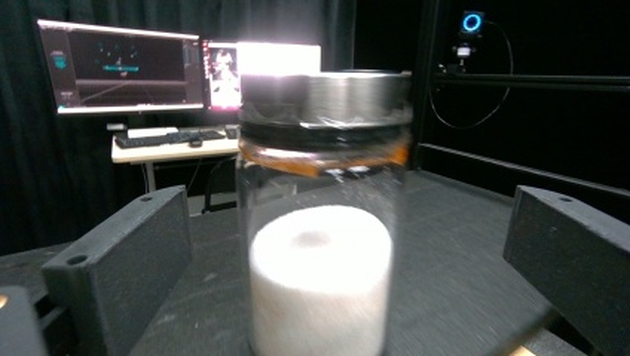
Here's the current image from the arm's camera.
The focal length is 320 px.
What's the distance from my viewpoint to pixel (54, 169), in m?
The camera is 1.85 m from pixel (54, 169).

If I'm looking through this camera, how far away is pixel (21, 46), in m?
1.65 m.

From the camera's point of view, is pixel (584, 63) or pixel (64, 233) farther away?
That's pixel (64, 233).

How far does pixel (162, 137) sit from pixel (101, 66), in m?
Just about 0.48 m.

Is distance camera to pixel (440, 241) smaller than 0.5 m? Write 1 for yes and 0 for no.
1

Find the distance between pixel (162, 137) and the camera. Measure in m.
The camera is 1.72 m from pixel (162, 137).

